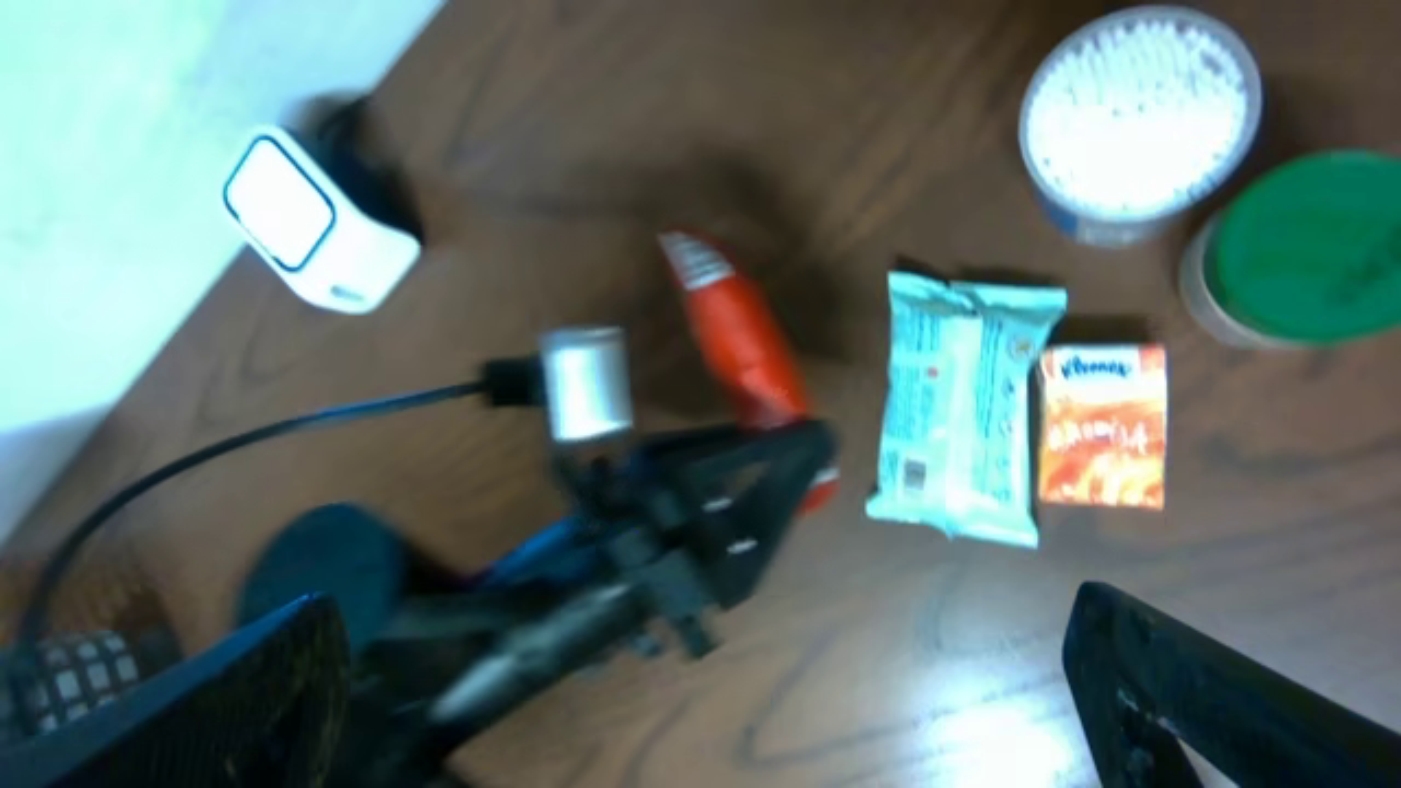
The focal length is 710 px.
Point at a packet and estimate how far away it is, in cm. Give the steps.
Location: (970, 329)
Endpoints: (953, 534), (978, 286)
Size in pixels = √((978 - 953)² + (534 - 286)²) = 249 px
Actual size ≈ 12.8 cm
Depth = focal length × actual size / size in pixels = 710 × 12.8 / 249 = 36.5 cm
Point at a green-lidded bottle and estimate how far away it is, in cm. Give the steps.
Location: (1292, 263)
Endpoints: (1290, 163), (1290, 344)
Size in pixels = 344 - 163 = 181 px
Actual size ≈ 6.4 cm
Depth = focal length × actual size / size in pixels = 710 × 6.4 / 181 = 25.1 cm
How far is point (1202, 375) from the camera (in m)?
0.331
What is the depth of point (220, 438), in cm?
68.3
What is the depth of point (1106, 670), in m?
0.083
